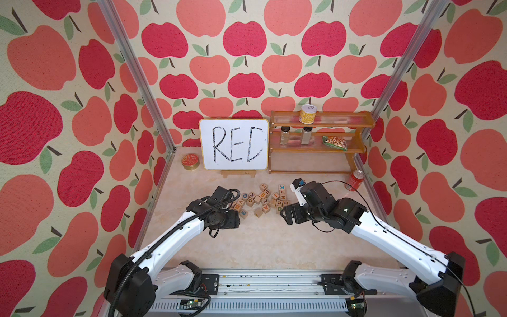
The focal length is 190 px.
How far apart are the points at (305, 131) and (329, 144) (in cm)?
13.8
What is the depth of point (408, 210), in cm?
83.0
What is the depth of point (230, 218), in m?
0.73
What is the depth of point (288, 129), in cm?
97.0
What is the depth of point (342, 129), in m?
1.17
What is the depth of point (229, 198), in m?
0.66
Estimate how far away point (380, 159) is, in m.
1.03
